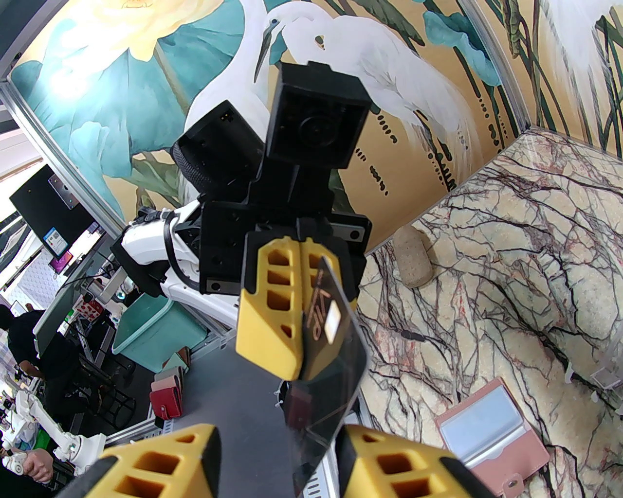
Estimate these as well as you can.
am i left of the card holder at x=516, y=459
yes
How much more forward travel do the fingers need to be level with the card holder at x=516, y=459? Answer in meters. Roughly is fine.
0.04m
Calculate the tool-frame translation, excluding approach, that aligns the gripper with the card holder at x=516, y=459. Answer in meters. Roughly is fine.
0.26m to the right, 0.23m down
